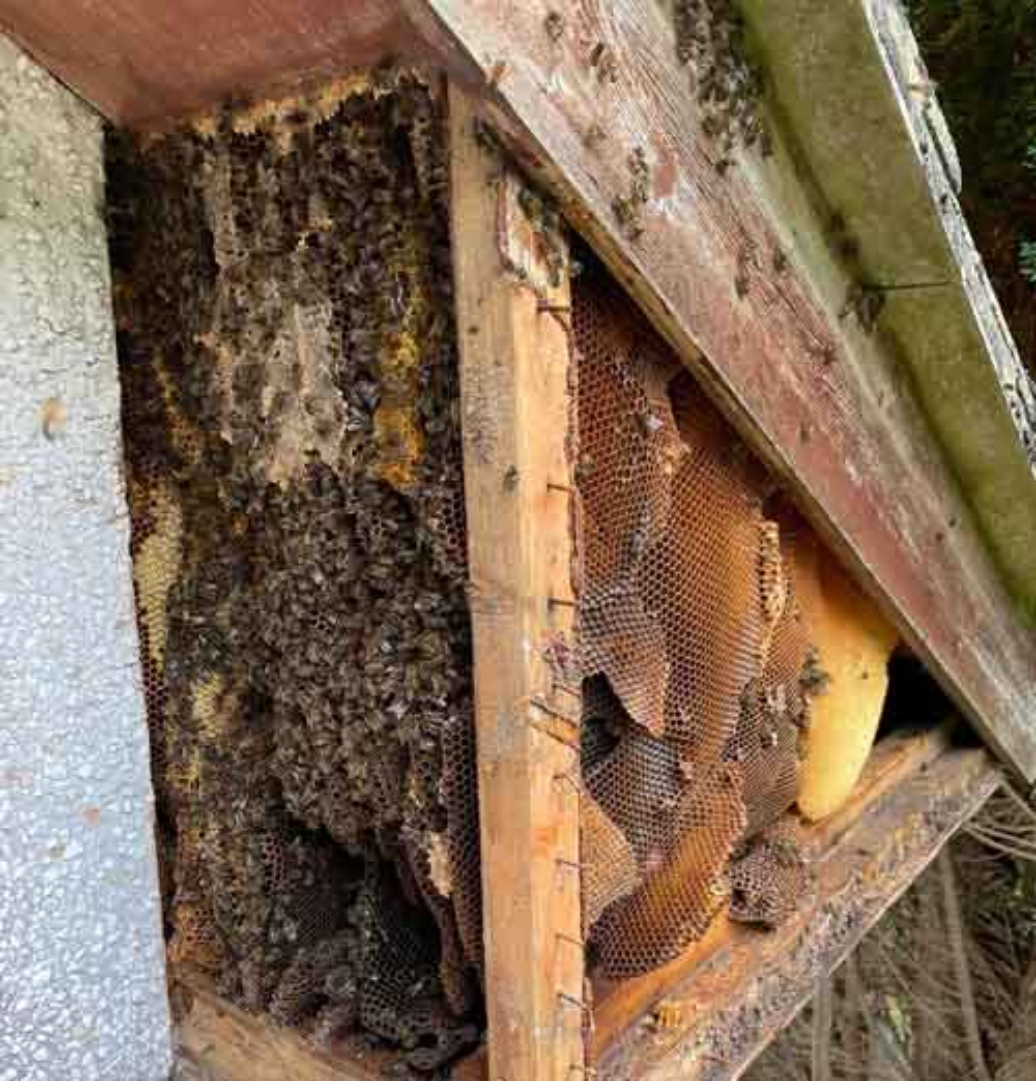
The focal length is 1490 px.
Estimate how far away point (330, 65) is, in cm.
74.8
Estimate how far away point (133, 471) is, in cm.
92.3
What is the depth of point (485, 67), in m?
0.672
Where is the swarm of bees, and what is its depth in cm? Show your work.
Pixel: (307, 551)
Opposite edges: (282, 104), (340, 1032)
Size in the image = √((340 - 282)² + (1032 - 104)²) = 930 px
Real size ≈ 52.6 cm
Depth = focal length × real size / size in the image = 1490 × 52.6 / 930 = 84.3 cm
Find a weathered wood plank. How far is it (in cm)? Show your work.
Pixel: (811, 937)
Opposite edges: (603, 1077), (985, 754)
Size in the image = √((985 - 603)² + (1077 - 754)²) = 500 px
Real size ≈ 35.3 cm
Depth = focal length × real size / size in the image = 1490 × 35.3 / 500 = 105.2 cm
